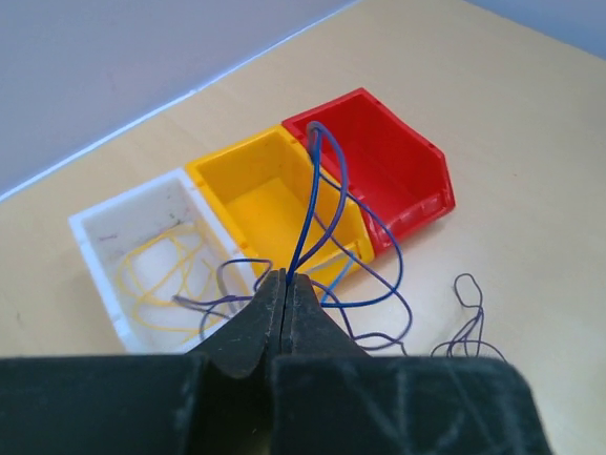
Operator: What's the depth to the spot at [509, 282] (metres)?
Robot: I'd say 0.443 metres.
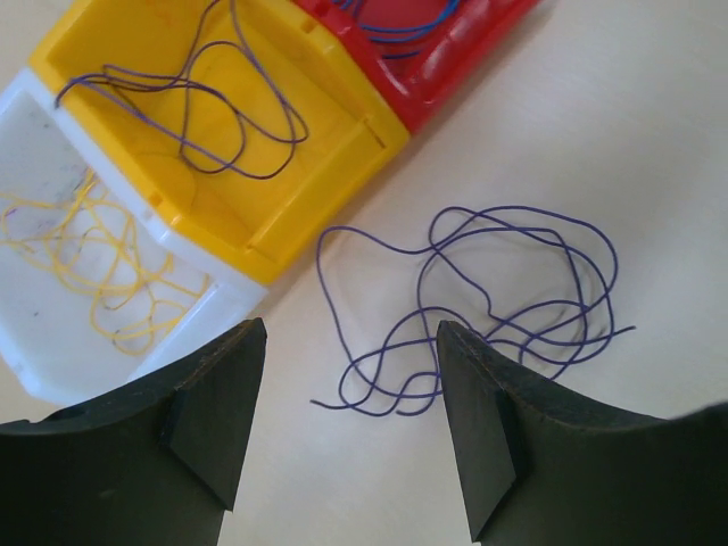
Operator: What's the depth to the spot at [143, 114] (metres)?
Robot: I'd say 0.306 metres.
